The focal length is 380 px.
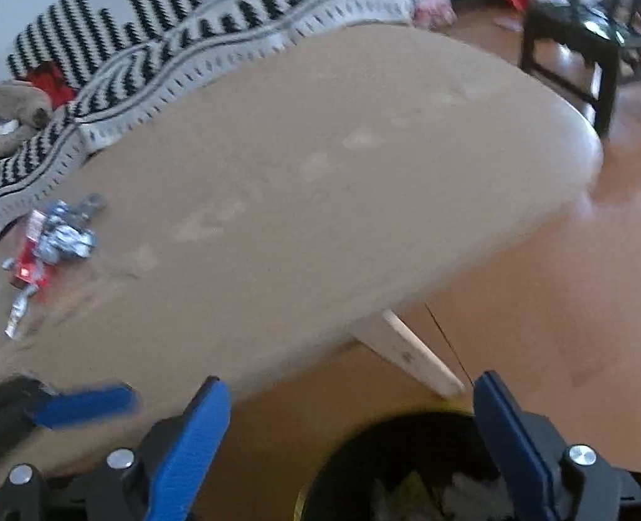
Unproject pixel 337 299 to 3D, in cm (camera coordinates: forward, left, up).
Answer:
(21.9, -1.0, -2.2)

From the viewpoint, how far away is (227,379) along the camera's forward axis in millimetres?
209

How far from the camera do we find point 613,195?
2.317 feet

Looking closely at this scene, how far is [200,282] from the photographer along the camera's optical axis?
268 millimetres

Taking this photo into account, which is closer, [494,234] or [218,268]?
[494,234]

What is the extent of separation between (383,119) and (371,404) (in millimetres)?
474

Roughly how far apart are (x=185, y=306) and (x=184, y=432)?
188 millimetres

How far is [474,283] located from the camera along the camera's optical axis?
69.6cm

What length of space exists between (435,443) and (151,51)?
48.37 inches

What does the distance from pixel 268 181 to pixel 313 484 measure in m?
0.284

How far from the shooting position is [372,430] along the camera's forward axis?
350 mm

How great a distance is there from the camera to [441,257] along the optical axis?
0.699ft

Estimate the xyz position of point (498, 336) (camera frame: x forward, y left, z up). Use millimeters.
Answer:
(613, -314, -133)

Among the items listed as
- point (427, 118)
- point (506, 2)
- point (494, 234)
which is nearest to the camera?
point (494, 234)

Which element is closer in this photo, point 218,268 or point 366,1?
point 218,268

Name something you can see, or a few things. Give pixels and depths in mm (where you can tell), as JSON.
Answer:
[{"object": "black stool", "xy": [593, 42], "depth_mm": 707}, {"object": "slanted table leg", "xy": [413, 354], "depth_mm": 437}, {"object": "plush bear", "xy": [9, 117]}]

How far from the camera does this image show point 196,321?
9.70 inches

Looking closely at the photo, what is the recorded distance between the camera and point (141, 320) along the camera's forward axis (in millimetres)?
267
